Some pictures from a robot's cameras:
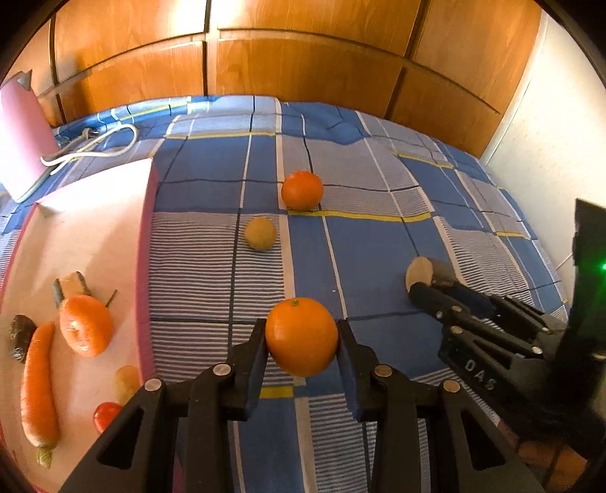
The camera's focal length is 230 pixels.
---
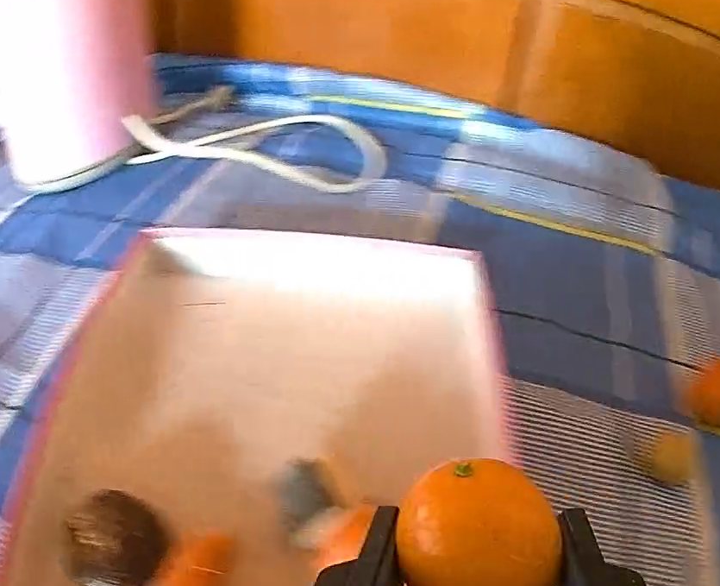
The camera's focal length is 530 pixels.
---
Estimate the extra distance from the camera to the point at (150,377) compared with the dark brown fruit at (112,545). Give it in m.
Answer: 0.087m
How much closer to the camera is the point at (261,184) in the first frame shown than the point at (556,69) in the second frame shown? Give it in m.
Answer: 0.212m
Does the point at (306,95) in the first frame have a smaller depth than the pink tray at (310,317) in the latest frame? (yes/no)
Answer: No
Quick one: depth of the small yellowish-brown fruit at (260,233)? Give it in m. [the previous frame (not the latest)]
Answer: 0.175m
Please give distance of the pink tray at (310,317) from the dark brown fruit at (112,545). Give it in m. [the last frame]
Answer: 0.155m
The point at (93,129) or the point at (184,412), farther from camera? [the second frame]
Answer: The point at (93,129)
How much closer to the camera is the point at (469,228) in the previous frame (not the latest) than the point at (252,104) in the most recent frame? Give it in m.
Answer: 0.263m
